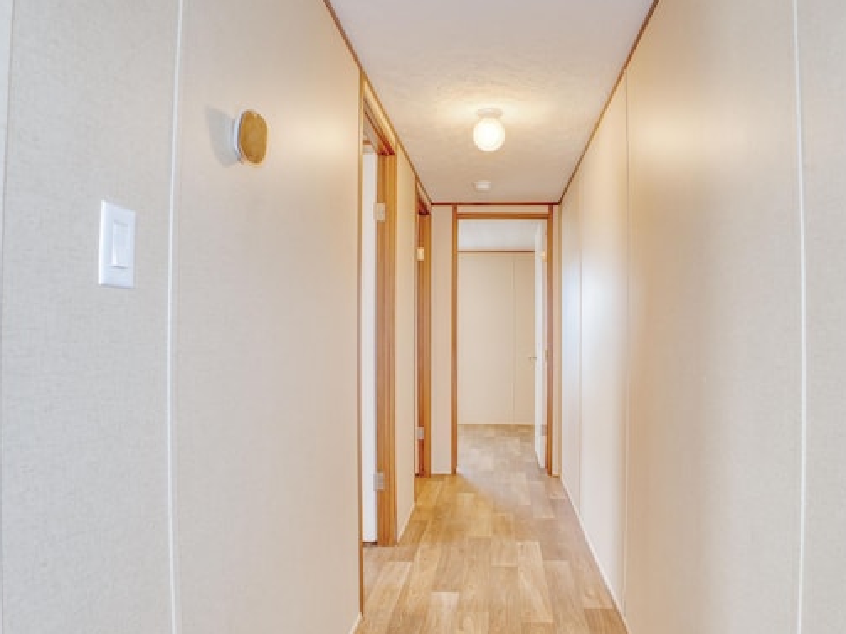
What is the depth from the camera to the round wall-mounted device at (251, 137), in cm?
115.2
